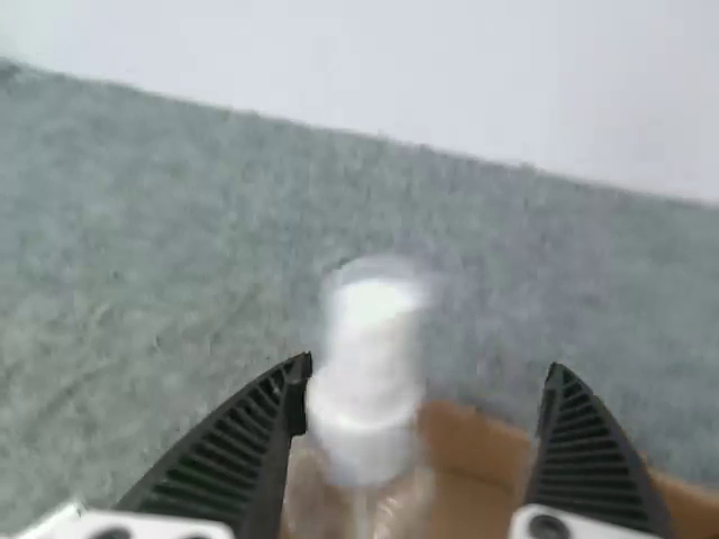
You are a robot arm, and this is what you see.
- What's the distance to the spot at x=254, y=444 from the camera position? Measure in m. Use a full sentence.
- The camera is separated from the spot at x=254, y=444 by 0.099 m.
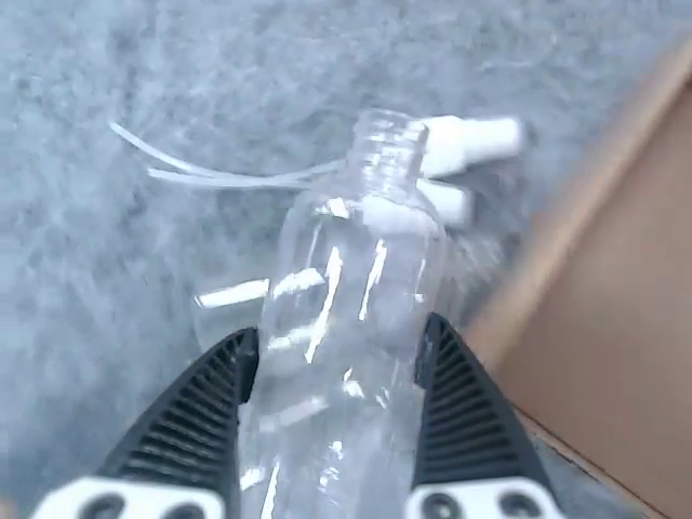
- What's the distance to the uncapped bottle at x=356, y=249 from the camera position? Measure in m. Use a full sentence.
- The camera is separated from the uncapped bottle at x=356, y=249 by 0.148 m.
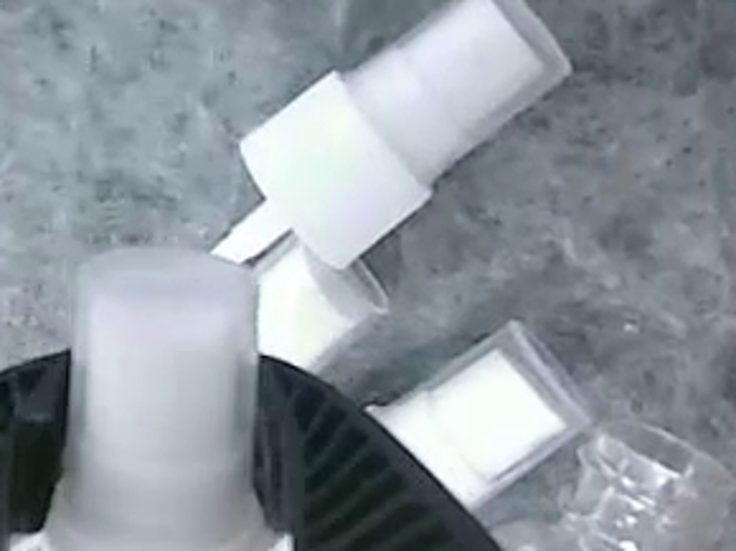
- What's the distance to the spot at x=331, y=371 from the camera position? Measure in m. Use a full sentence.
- The camera is separated from the spot at x=331, y=371 by 0.183 m.
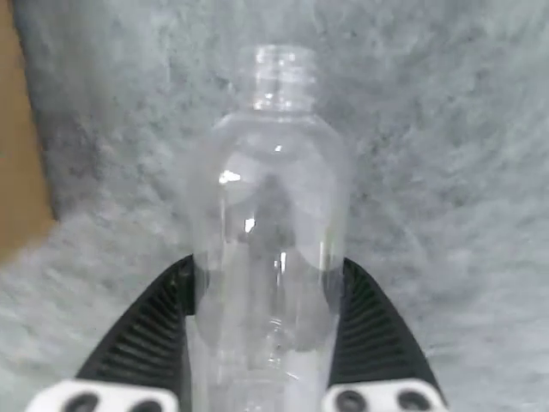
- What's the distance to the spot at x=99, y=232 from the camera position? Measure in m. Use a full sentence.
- The camera is separated from the spot at x=99, y=232 by 0.125 m.
